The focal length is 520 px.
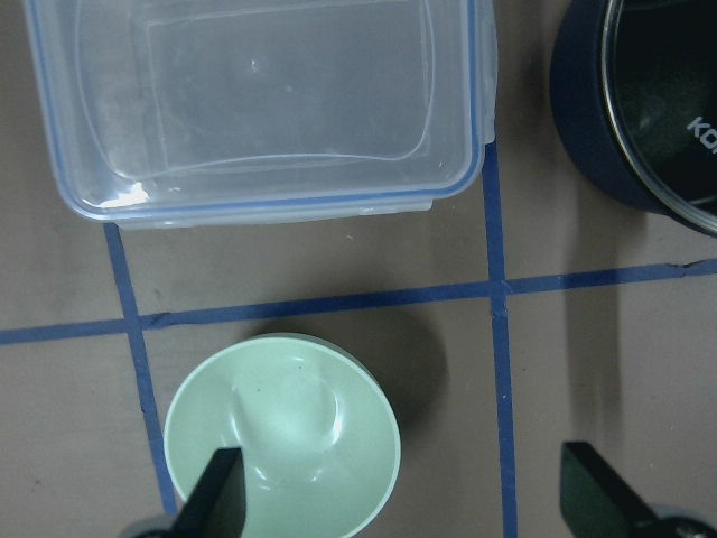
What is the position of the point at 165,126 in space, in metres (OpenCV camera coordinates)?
(-0.091, -0.067, 0.243)

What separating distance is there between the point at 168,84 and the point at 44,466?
290mm

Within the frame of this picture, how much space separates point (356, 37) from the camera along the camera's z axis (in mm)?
233

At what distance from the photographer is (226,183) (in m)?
0.24

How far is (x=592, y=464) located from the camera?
0.13 m

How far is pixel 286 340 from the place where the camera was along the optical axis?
286 millimetres

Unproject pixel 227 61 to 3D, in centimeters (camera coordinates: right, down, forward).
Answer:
(-6.1, -9.5, 23.8)

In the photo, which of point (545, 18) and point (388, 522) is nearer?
point (545, 18)

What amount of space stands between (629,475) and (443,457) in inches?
4.92

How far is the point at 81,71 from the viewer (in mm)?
237

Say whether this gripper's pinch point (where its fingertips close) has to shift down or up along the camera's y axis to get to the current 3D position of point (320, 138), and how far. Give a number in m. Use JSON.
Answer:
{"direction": "up", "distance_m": 0.118}

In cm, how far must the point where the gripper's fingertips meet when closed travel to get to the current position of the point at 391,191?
12.3

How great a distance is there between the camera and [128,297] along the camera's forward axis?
33.8 cm

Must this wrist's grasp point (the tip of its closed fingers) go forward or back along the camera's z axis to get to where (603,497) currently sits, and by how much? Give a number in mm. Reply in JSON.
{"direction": "back", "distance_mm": 41}

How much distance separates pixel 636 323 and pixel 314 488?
232 mm

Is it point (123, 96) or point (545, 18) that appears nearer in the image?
point (123, 96)

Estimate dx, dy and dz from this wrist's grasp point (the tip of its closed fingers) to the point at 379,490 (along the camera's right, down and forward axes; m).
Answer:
(-0.001, 0.071, 0.142)

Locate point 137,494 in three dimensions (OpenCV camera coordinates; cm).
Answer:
(-15.8, 16.0, 36.7)

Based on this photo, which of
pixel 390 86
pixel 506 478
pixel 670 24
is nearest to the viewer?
pixel 390 86

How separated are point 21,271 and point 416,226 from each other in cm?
25.6

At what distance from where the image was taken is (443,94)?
9.19 inches

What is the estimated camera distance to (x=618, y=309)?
32.6cm

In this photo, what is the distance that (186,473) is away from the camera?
30.9cm

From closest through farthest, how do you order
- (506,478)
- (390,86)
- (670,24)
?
(390,86)
(670,24)
(506,478)

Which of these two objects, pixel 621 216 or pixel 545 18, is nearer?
pixel 545 18

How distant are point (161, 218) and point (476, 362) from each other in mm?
209

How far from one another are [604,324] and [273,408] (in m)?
0.22
